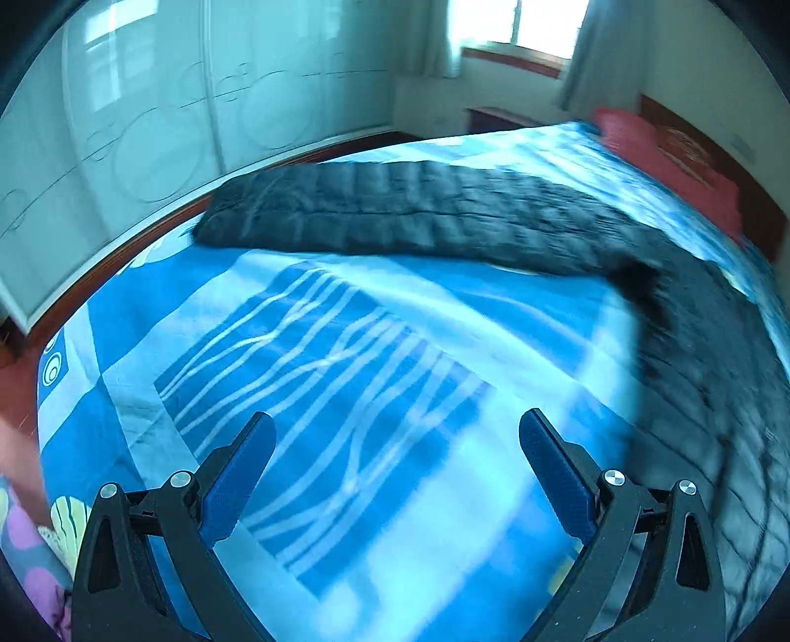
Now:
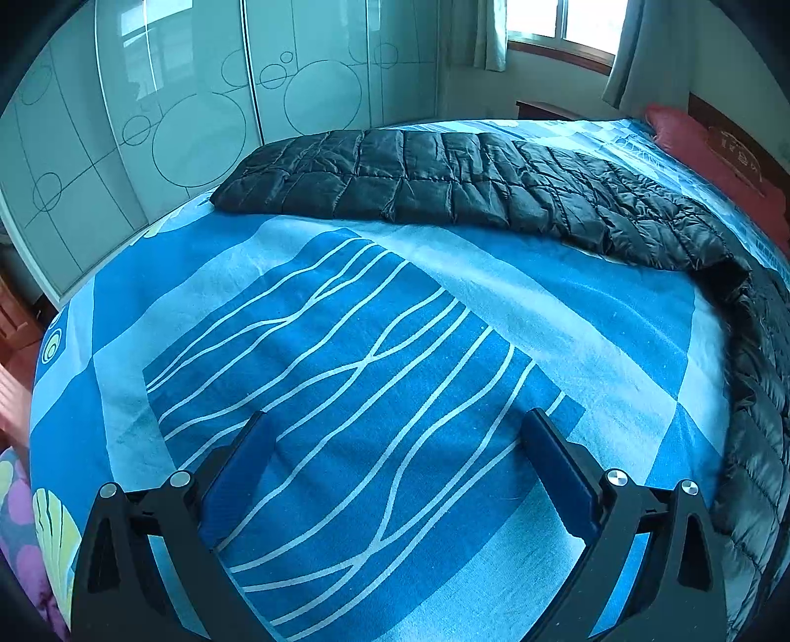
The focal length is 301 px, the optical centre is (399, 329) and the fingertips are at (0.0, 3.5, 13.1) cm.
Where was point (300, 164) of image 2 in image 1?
[266, 201]
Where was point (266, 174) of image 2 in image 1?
[238, 211]
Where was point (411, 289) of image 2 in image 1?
[361, 309]
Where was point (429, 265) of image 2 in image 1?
[374, 290]
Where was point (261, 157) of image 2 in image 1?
[231, 192]
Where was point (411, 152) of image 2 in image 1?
[360, 186]
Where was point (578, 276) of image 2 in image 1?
[491, 290]
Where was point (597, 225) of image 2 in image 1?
[510, 246]
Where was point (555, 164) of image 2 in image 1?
[484, 188]
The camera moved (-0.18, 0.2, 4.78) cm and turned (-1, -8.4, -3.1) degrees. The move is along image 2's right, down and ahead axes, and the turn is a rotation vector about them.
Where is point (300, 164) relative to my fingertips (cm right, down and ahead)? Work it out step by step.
Same point in image 1: (266, 201)
Lens distortion: too large to triangulate
Depth ≈ 19.7 cm
Right of the camera ≈ -7.6 cm
Down from the camera ≈ -12.7 cm
Offset = (right, down, depth) - fingertips = (-7.6, -12.7, 19.7) - (0.0, 3.5, 13.1) = (-7.6, -16.2, 6.6) cm
Between the fingers? no
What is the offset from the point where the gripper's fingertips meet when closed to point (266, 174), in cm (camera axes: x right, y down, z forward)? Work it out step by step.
Same point in image 1: (238, 211)
Lens distortion: too large to triangulate
Depth ≈ 18.8 cm
Right of the camera ≈ -10.0 cm
Down from the camera ≈ -11.6 cm
Offset = (right, down, depth) - fingertips = (-10.0, -11.6, 18.8) - (0.0, 3.5, 13.1) = (-10.0, -15.1, 5.7) cm
Between the fingers? no
